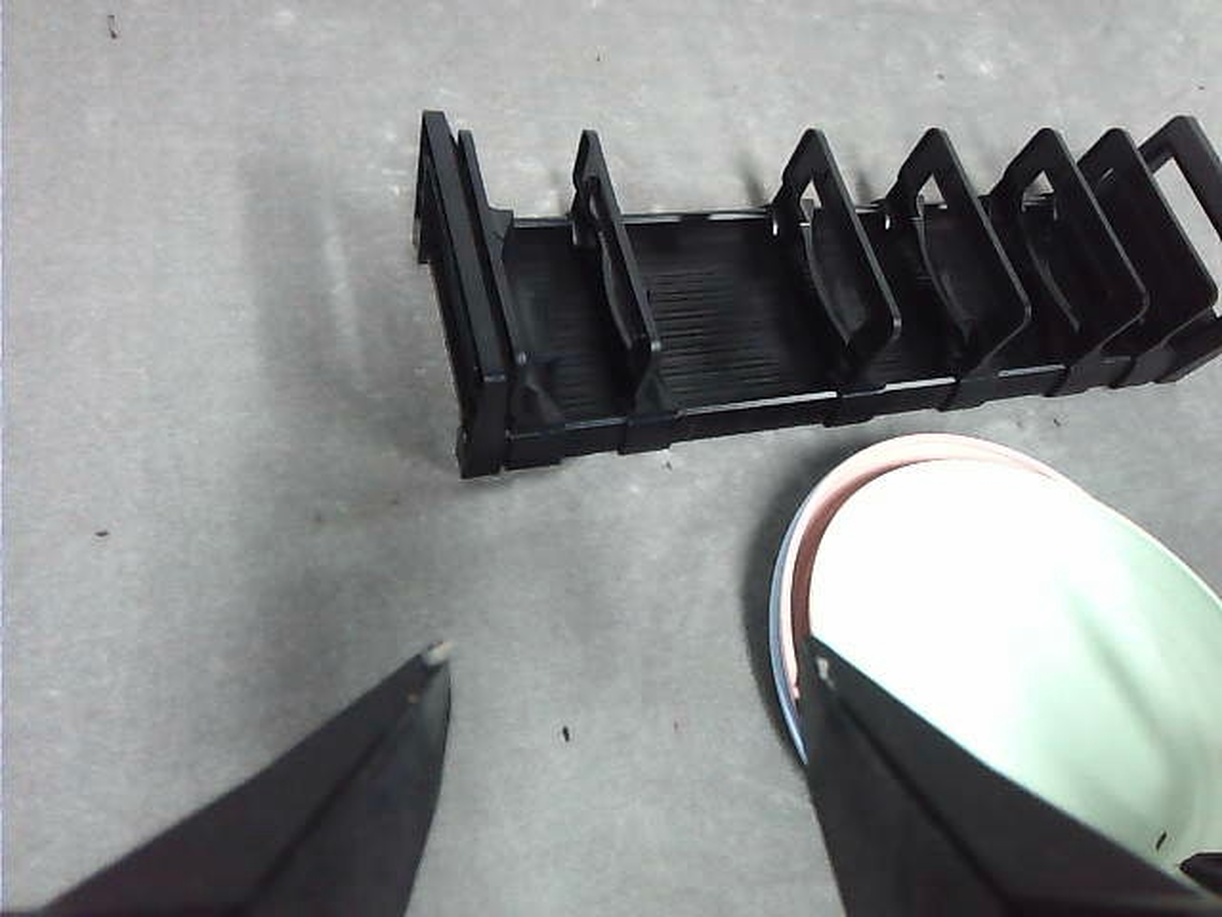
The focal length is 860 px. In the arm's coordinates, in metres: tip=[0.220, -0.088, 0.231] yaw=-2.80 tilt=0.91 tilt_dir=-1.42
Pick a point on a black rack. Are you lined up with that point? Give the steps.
Black rack: at (604, 329)
Going straight down, the gripper lands at: (485, 845)
Error right in the image ≈ 0.034 m
Error up in the image ≈ 0.213 m
Image right, in the arm's axes = (cos(yaw), sin(yaw)) = (cos(-2.80), sin(-2.80)) = (-0.942, -0.335)
Image up, in the arm's axes = (-sin(yaw), cos(yaw)) = (0.335, -0.942)
Move = error right * image right + error up * image up = 0.034 * (-0.942, -0.335) + 0.213 * (0.335, -0.942) = (0.039, -0.212) m
New position = tip + move = (0.220, -0.088) + (0.039, -0.212) = (0.259, -0.300) m
Length of the move = sqrt(0.039^2 + (-0.212)^2) = 0.216 m
Lined up (within 0.02 m)? 0.216 >= 0.02, so no
